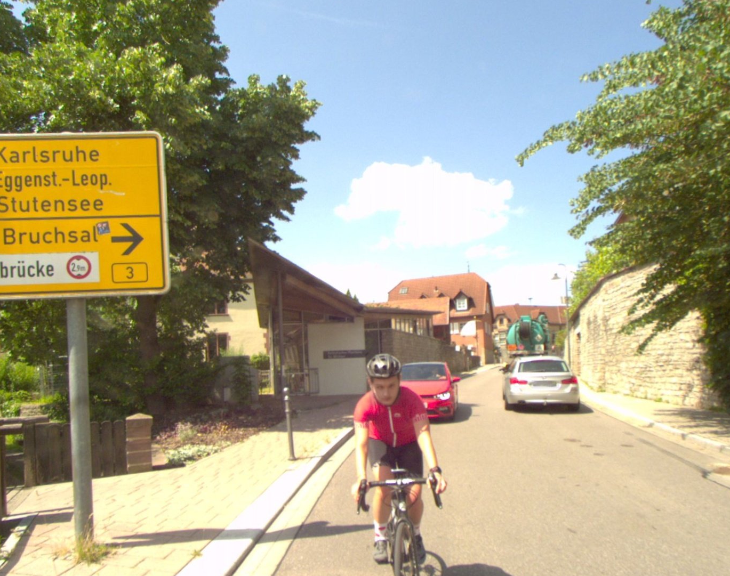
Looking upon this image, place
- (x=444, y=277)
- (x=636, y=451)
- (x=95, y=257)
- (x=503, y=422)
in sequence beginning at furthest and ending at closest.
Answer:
(x=444, y=277) > (x=503, y=422) > (x=636, y=451) > (x=95, y=257)

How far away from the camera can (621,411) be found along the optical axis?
1259 centimetres

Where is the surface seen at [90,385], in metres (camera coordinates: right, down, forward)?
(-7.73, 2.71, 12.99)

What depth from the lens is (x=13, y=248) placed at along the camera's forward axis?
356 centimetres

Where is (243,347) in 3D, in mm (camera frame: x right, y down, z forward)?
(-9174, 4456, 35664)

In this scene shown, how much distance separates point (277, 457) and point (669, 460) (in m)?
6.18

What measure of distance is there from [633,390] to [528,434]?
6882 mm

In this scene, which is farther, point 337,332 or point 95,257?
point 337,332

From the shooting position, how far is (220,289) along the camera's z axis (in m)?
16.9

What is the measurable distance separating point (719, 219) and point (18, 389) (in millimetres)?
22269

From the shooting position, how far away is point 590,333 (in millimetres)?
20855

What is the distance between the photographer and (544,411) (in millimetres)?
11960

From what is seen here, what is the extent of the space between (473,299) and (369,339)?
37571mm

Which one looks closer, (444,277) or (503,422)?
(503,422)

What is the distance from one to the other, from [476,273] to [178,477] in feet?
195

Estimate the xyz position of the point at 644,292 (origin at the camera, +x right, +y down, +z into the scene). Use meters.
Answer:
(5.47, 0.15, 9.95)

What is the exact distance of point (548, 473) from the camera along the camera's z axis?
6.69 metres

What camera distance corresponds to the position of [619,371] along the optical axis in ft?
52.0

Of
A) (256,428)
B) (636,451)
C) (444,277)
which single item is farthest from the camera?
(444,277)

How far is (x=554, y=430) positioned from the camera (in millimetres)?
10325

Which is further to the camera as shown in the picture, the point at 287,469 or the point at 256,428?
the point at 256,428

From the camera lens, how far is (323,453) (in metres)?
7.85

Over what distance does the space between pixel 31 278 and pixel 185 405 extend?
36.2 ft
